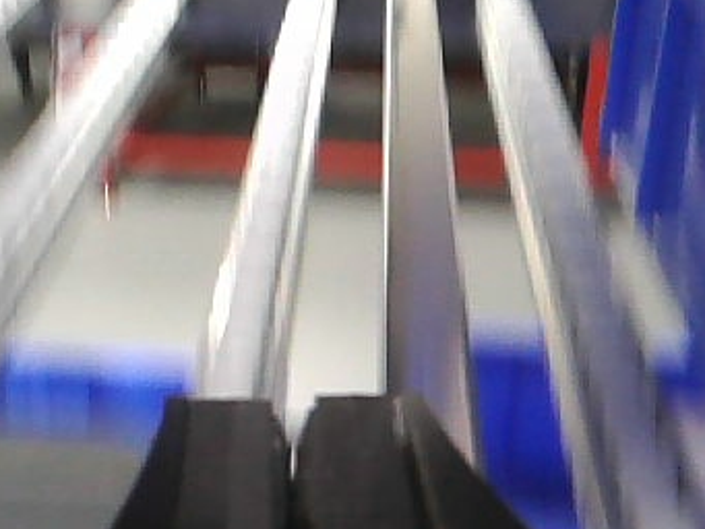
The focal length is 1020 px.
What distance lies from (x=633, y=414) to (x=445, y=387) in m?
0.074

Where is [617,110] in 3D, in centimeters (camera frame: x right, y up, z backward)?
(15.5, 9.1, -60.8)

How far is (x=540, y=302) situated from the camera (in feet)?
1.697

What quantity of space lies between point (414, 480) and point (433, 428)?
0.011 m

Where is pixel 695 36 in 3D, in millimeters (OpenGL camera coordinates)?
(151, 102, -461)

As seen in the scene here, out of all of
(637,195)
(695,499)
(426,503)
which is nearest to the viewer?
(426,503)

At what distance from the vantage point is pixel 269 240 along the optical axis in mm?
566

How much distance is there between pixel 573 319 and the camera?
47.5 cm

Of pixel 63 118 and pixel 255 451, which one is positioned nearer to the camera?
pixel 255 451

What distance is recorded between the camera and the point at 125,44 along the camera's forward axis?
2.705 ft

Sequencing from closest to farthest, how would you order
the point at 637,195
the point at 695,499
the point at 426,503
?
the point at 426,503 < the point at 695,499 < the point at 637,195

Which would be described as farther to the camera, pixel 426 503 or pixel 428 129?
pixel 428 129

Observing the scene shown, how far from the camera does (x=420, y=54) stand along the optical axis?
736 mm

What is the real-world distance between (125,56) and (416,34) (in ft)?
0.765

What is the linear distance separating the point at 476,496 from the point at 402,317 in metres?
0.373

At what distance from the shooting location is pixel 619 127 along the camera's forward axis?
609 millimetres

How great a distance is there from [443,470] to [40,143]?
600mm

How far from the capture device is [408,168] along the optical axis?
58.8 cm

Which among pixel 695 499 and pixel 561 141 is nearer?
pixel 695 499

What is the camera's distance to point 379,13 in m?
0.990

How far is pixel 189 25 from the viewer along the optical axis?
1008 mm

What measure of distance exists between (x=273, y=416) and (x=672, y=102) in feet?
1.380

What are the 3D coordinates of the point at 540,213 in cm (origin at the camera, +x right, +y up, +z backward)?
(10.2, 2.8, -56.5)
